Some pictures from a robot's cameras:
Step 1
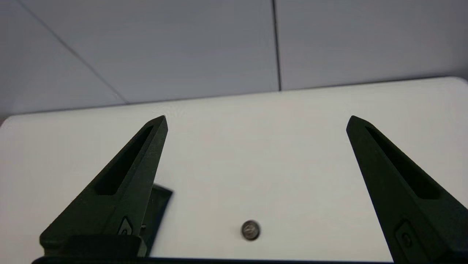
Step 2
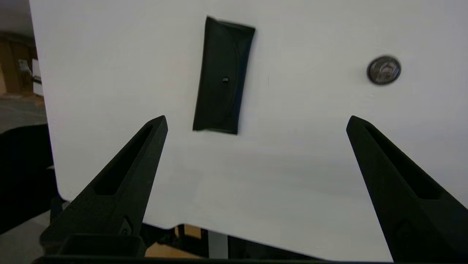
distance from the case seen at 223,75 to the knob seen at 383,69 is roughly 210 millimeters
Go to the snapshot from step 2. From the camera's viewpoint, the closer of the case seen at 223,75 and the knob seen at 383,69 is the knob.
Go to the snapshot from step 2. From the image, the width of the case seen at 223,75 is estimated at 67 millimeters.
